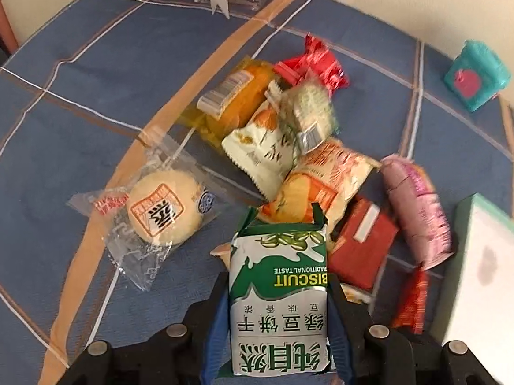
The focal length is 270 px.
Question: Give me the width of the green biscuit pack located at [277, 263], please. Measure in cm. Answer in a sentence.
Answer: The true width of the green biscuit pack located at [277, 263] is 3.7cm.

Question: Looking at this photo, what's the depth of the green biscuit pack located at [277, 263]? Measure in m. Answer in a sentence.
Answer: Along the camera's viewing axis, the green biscuit pack located at [277, 263] is 0.100m out.

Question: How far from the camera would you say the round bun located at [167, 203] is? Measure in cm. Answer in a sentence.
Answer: The camera sees the round bun located at [167, 203] at a depth of 15.7cm.

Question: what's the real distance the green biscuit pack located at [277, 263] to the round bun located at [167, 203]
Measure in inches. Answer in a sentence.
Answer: In the real scene, the green biscuit pack located at [277, 263] and the round bun located at [167, 203] are separated by 3.6in, point to point.

